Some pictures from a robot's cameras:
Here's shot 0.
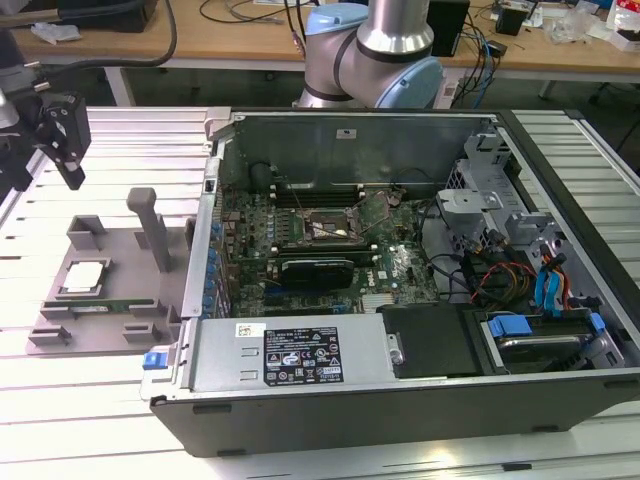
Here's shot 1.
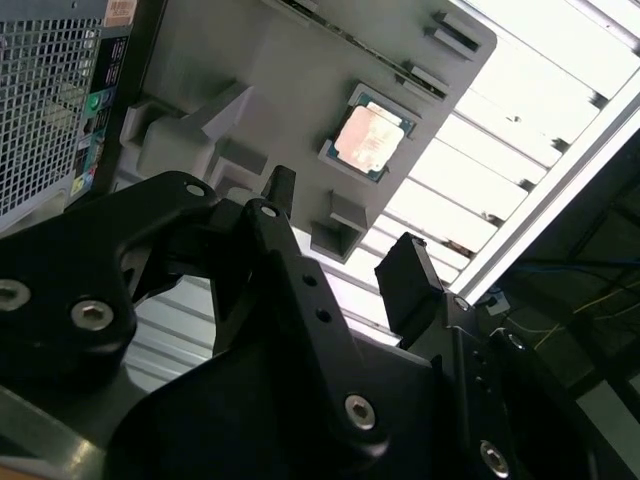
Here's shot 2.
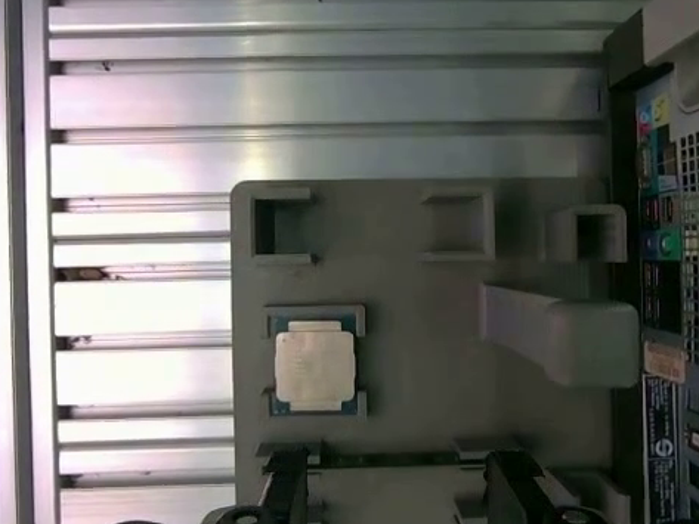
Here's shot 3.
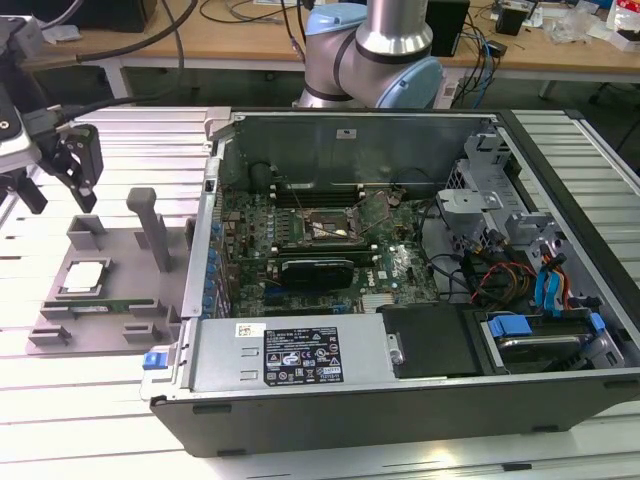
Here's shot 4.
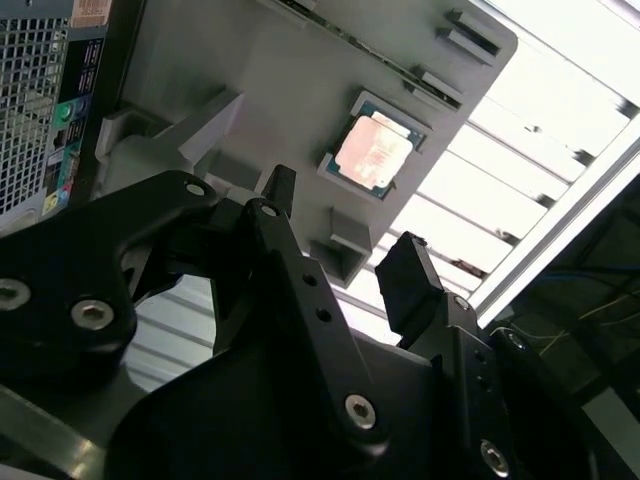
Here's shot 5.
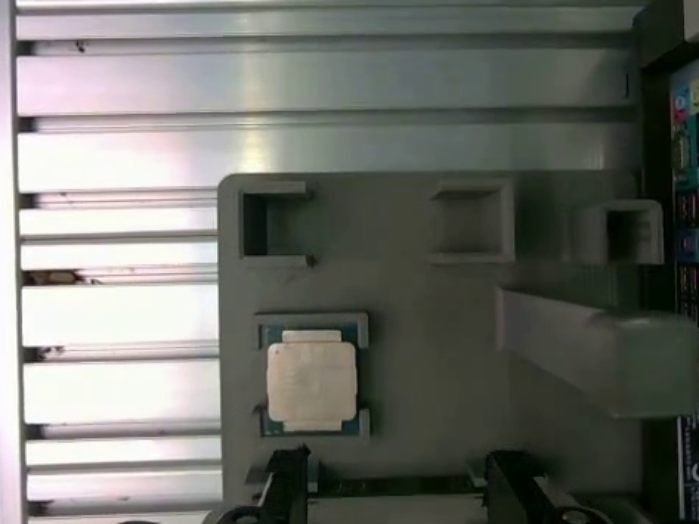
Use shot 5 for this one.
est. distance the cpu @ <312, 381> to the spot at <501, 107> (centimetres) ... 17
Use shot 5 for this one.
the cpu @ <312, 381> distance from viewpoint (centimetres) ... 28
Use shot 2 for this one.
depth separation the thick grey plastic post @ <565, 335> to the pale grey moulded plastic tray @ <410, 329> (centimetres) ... 14
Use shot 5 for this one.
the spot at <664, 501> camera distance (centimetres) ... 29
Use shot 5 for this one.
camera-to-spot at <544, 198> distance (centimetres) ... 30
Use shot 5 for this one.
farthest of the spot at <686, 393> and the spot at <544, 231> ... spot at <544, 231>
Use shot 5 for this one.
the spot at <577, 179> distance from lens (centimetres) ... 30
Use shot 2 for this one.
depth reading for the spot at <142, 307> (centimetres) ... 34
